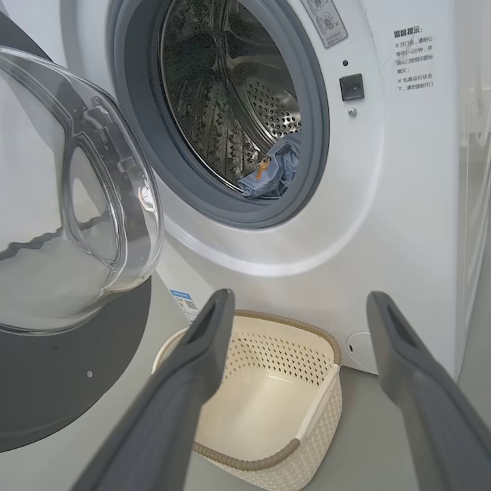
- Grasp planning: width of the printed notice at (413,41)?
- approximately 0.028m
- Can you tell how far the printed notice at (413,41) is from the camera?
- approximately 0.251m
